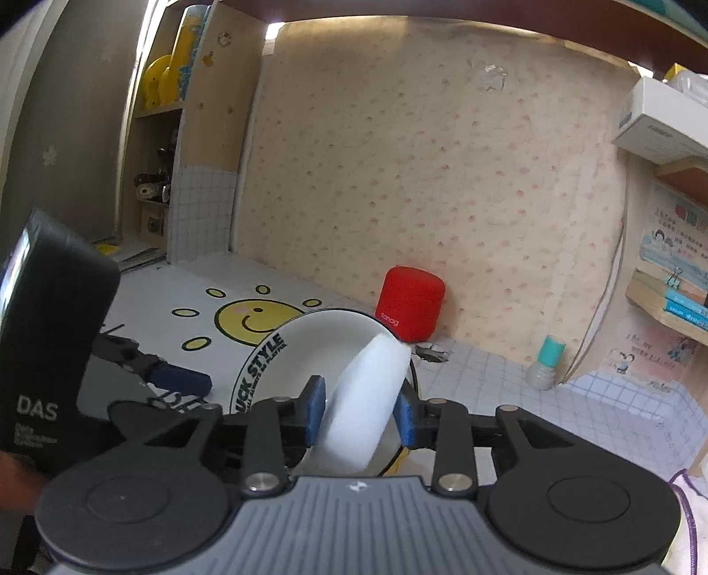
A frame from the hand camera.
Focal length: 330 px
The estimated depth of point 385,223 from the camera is 0.436 m.
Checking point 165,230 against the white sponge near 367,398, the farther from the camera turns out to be point 165,230.
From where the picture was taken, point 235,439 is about 0.077 m away.
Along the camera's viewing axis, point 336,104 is 0.408 m out.
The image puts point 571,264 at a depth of 0.333 m.
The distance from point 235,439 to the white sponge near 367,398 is 0.045 m.
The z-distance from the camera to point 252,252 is 0.562 m.
